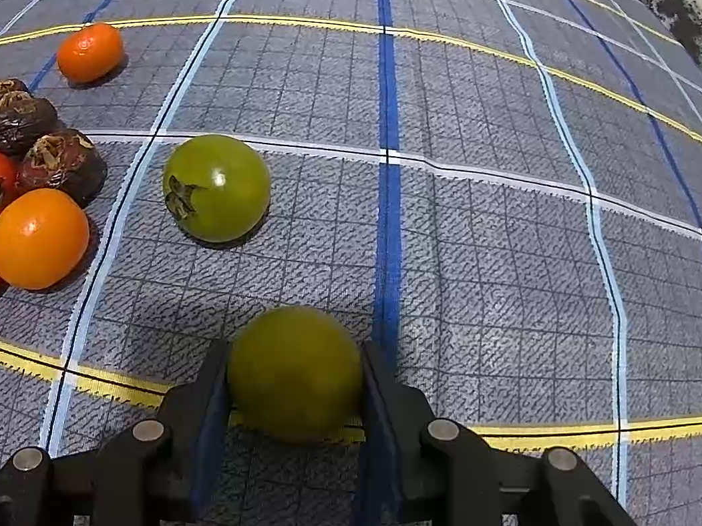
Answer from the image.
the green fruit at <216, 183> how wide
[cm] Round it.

3 cm

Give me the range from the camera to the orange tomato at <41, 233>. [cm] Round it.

12 cm

